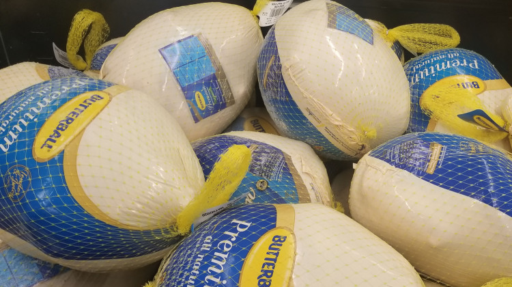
Along the camera's viewing axis, the yellow mesh strap near (x=216, y=186) is 81 centimeters out.
The Euclidean distance from pixel (x=82, y=184) to the blue label near (x=287, y=104) measures 33 centimeters.
Comparing the blue label near (x=287, y=104) and the gold oval logo near (x=67, y=124), the smaller distance from the camera belongs to the gold oval logo.
Between pixel (x=246, y=194) and the gold oval logo near (x=67, y=124), the distance is 24 centimeters.
Going straight from pixel (x=209, y=212) to the yellow mesh strap near (x=216, y=186) covers 4 centimeters.
Looking through the camera, pixel (x=246, y=194) is about 89 centimeters away.
In camera coordinates, pixel (x=209, y=212) has a depth of 83 centimeters.
Measured from the camera, pixel (x=82, y=184) is 78 centimeters away.
